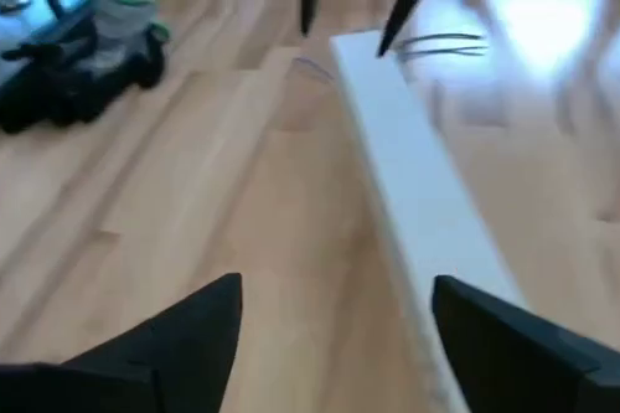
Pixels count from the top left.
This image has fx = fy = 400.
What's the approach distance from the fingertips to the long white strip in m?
0.12 metres

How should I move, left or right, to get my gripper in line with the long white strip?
right

